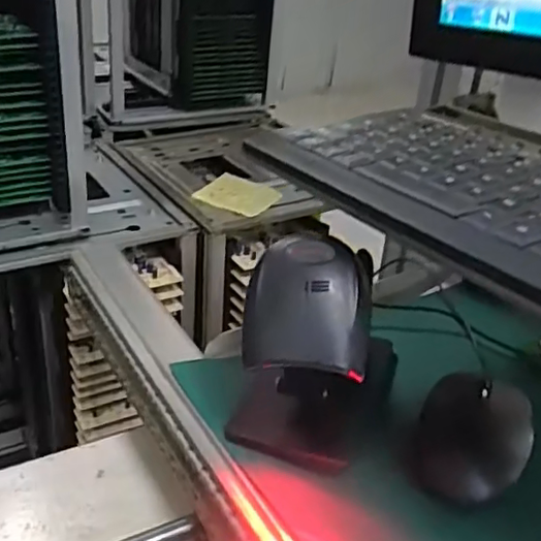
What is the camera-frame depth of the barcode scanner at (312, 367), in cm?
37.6
